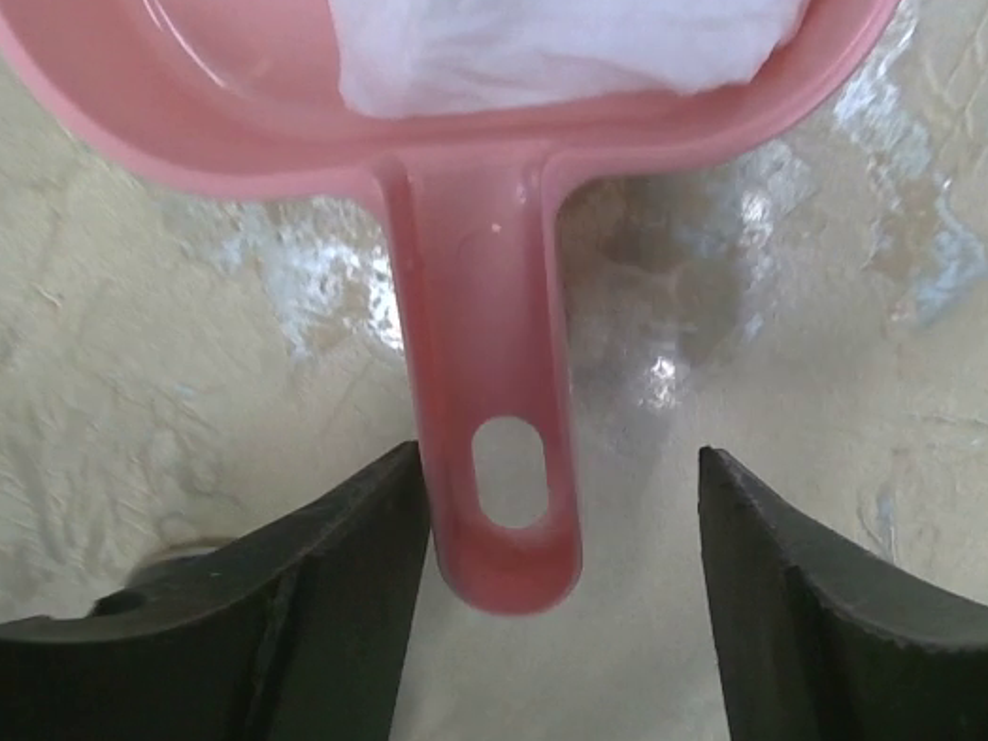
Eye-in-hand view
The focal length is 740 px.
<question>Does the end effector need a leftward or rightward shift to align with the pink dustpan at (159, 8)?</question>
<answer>Left.</answer>
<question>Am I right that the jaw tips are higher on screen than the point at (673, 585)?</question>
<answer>Yes.</answer>
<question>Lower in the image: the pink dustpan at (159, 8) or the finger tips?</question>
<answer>The finger tips.</answer>
